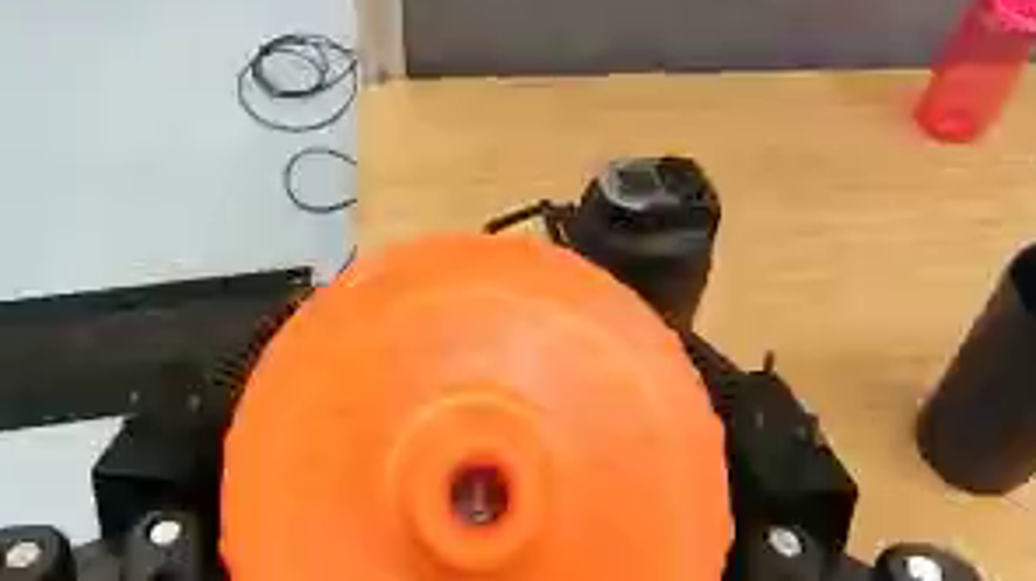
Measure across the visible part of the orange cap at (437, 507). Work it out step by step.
True size ≈ 6.6 cm
Edges: (222, 507), (726, 507)
Size in pixels = 726 - 222 = 504 px
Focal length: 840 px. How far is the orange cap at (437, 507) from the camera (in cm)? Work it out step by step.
Distance = focal length × true size / size in pixels = 840 × 6.6 / 504 = 11.0 cm
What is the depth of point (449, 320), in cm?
11.0
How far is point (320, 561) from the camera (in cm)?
10.3
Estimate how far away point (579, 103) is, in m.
0.823
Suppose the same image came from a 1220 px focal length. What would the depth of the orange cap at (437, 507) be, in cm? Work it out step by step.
Distance = focal length × true size / size in pixels = 1220 × 6.6 / 504 = 16.0 cm
